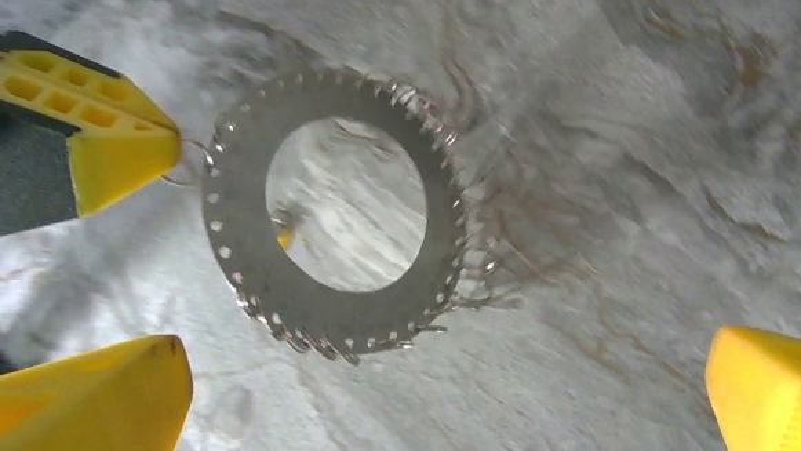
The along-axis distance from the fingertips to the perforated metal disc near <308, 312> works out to 4.1 inches.
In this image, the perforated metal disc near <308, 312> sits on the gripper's left.
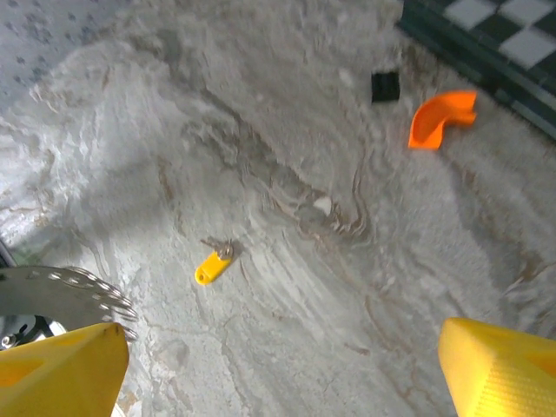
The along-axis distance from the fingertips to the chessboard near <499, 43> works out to 13.0 inches.
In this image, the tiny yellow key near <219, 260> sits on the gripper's left.
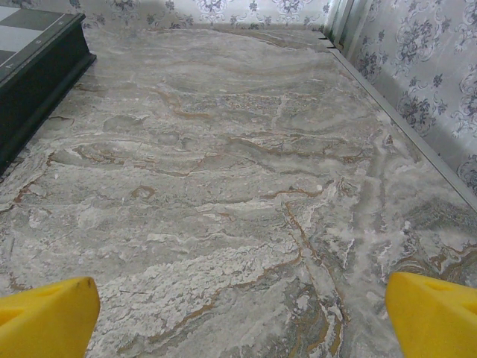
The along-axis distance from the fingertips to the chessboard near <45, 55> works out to 7.1 inches.
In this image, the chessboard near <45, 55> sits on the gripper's left.
